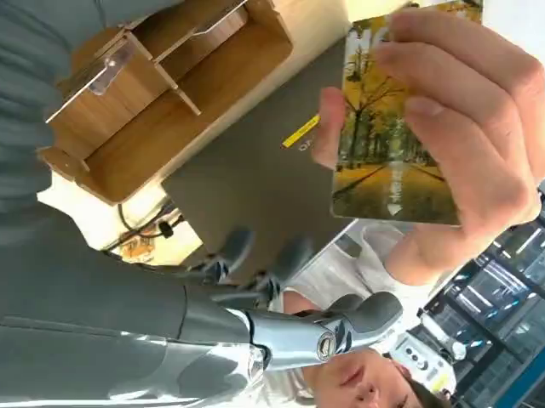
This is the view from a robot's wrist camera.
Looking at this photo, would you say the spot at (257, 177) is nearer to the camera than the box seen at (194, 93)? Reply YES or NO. NO
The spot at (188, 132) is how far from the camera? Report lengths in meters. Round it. Approximately 0.30 m
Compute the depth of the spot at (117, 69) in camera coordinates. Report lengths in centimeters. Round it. Approximately 29 cm
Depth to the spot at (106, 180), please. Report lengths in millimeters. Approximately 306 mm
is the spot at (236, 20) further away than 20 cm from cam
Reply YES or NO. YES
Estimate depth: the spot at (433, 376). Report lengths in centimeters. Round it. Approximately 167 cm
